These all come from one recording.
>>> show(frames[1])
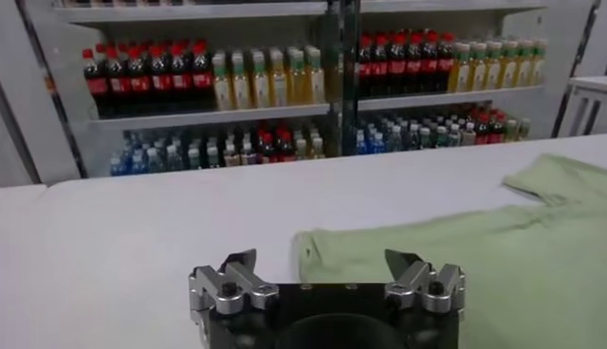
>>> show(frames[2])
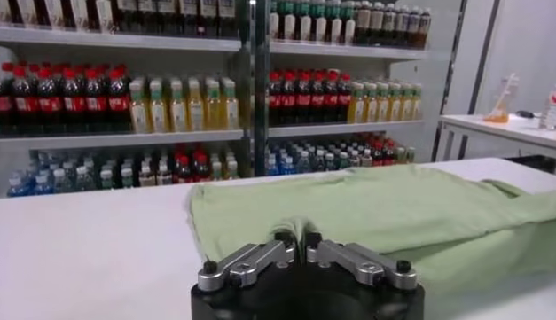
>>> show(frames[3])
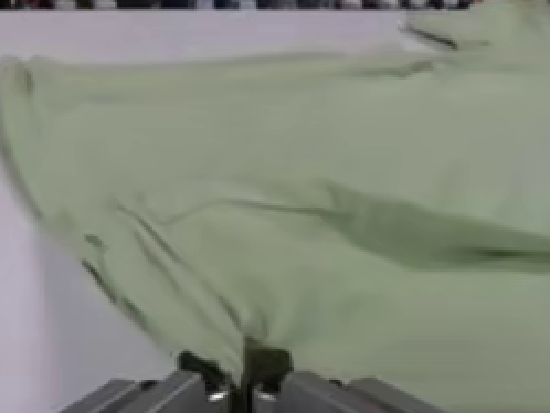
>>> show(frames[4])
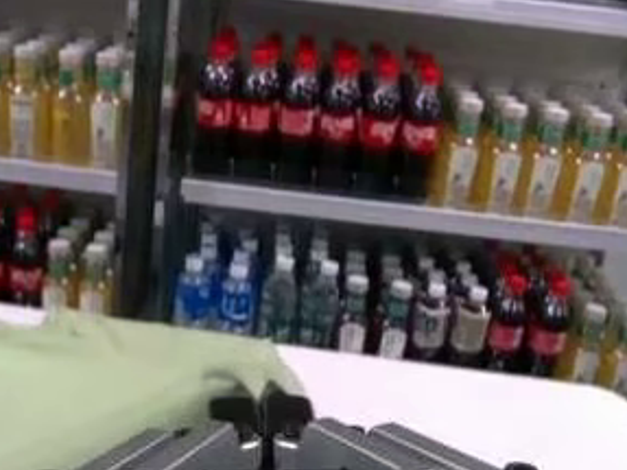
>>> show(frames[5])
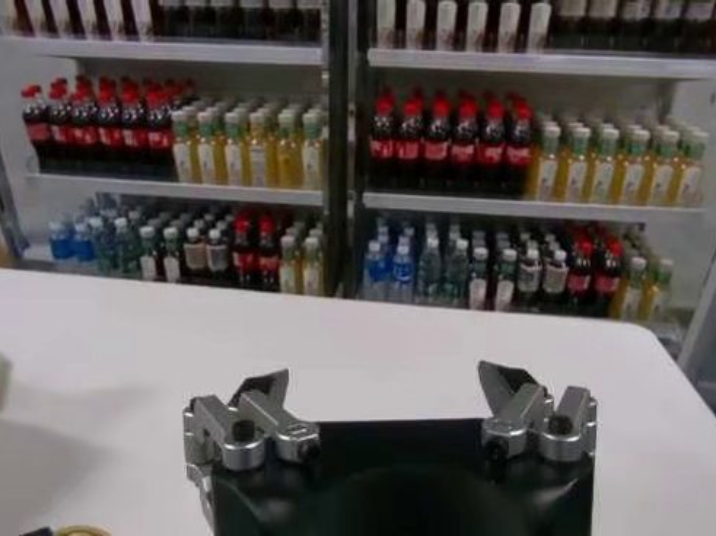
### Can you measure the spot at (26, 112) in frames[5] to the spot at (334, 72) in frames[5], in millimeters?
904 mm

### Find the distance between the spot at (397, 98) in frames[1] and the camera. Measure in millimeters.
Its depth is about 1265 mm.

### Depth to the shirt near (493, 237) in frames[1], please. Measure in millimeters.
It's roughly 359 mm from the lens.

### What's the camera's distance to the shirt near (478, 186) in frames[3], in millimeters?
I'd say 392 mm.

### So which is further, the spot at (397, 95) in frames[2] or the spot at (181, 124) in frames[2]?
the spot at (397, 95) in frames[2]

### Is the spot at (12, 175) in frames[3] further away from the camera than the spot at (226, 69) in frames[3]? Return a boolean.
False

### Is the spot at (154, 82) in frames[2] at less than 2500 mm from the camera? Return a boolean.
True

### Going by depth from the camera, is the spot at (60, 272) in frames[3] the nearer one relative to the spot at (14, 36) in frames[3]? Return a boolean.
True

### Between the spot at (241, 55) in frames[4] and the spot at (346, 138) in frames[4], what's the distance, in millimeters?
The distance is about 241 mm.

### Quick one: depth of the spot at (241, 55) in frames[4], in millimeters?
It's roughly 1291 mm from the lens.

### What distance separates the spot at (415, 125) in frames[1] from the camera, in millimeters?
That's 1361 mm.

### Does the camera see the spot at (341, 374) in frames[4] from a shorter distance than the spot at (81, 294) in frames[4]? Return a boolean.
True

